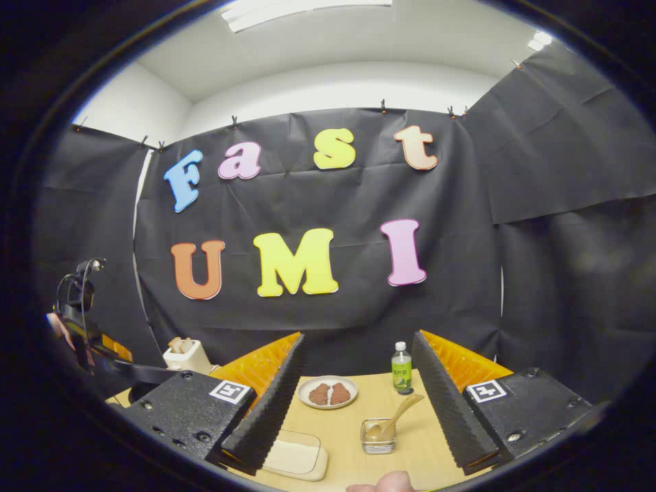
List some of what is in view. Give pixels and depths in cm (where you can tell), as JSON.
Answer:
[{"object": "spoon", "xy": [399, 412]}, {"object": "plate", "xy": [327, 393], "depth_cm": 58.9}, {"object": "holder", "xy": [378, 437]}]

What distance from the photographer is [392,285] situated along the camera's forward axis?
2.922ft

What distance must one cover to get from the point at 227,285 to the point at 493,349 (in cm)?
131.9

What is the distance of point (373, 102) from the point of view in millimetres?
1060

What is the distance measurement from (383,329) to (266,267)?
59.7 cm

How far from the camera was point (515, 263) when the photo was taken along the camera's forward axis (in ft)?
2.26

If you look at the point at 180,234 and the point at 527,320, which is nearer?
the point at 527,320

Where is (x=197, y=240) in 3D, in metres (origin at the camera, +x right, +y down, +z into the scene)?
(-0.655, -0.035, 0.957)

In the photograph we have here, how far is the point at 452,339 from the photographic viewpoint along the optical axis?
801 mm

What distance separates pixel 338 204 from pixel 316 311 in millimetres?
546

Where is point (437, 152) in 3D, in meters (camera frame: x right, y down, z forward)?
(0.554, -0.563, 0.953)

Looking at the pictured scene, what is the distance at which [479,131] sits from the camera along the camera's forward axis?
2.677 ft

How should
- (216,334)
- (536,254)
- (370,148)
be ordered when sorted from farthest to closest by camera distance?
(370,148) > (216,334) > (536,254)

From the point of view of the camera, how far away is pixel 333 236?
961mm

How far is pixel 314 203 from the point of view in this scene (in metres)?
0.98

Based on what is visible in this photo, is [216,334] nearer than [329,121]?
Yes

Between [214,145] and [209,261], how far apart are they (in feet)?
2.38

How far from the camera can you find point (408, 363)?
0.55 metres
